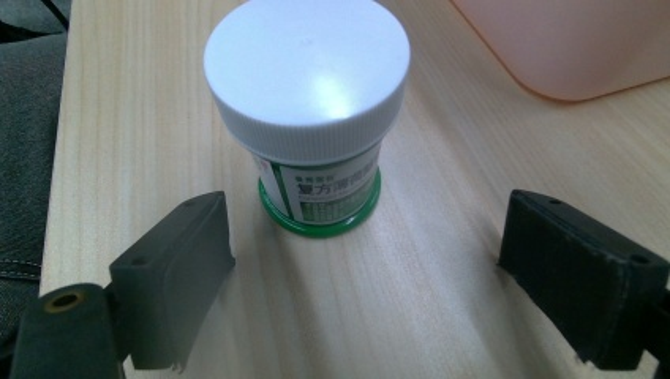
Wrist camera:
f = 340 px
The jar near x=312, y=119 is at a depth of 5.8 cm.
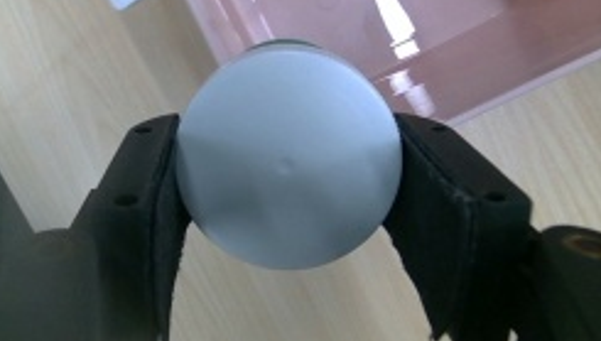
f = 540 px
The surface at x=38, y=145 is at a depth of 30.1 cm.
